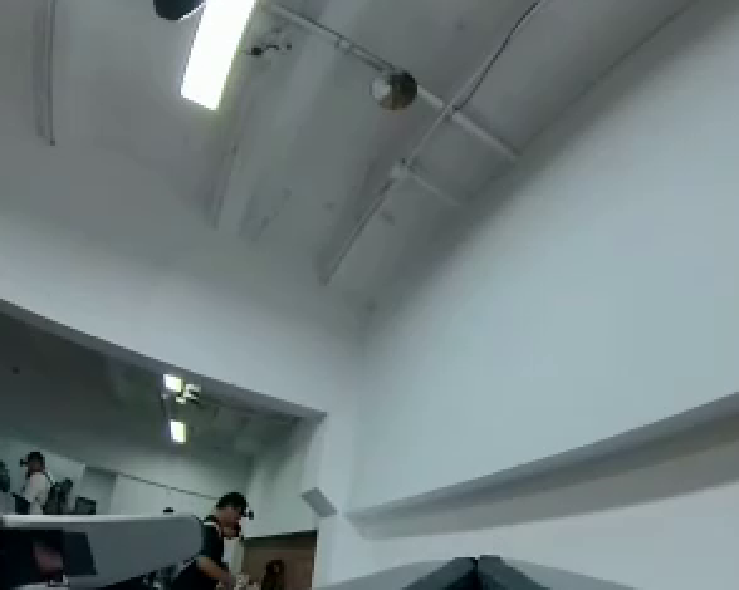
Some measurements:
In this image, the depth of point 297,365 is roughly 8.7 feet.
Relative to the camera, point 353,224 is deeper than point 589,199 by 5.1 feet.
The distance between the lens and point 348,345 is 9.6 feet.
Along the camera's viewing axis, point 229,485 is 19.9 feet out.
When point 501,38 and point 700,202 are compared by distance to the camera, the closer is point 700,202.
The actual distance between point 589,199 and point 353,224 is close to 5.9 feet.
